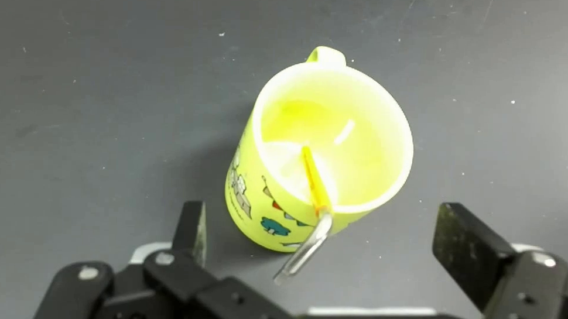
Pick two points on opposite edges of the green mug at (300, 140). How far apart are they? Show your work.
Actual size ~ 8.1 cm
Opposite edges: (264, 86), (354, 220)
Size in pixels = sqrt((354 - 264)**2 + (220 - 86)**2) = 161 px
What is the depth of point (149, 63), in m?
0.33
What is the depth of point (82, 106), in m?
0.31
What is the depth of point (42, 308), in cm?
9.5
